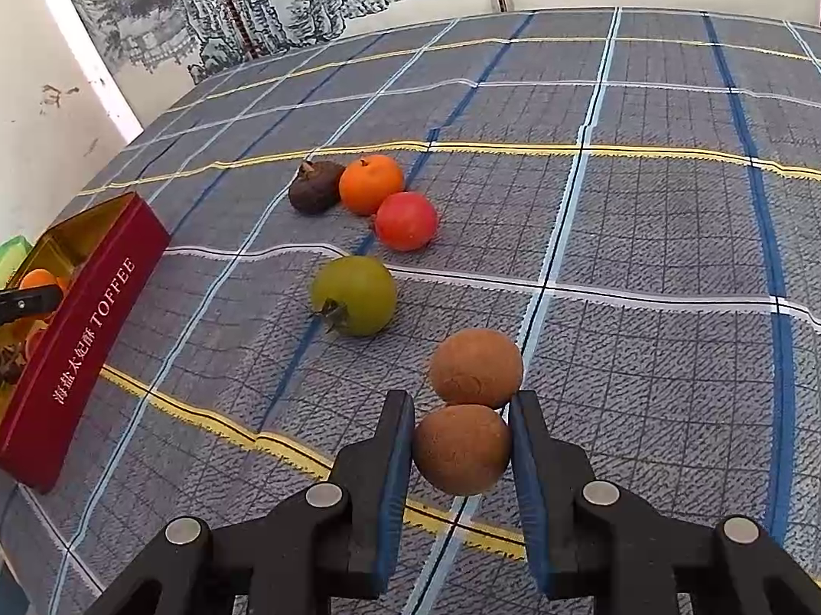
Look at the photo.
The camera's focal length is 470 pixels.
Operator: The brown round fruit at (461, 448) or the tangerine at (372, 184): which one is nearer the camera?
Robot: The brown round fruit
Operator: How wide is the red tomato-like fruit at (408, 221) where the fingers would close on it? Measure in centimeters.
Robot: 3 centimeters
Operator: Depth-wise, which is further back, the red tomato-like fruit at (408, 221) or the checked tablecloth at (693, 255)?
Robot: The red tomato-like fruit
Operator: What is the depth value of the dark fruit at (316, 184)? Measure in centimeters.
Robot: 28 centimeters
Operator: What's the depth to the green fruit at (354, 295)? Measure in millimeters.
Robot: 194 millimeters
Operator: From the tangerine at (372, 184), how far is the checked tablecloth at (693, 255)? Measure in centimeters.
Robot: 17 centimeters
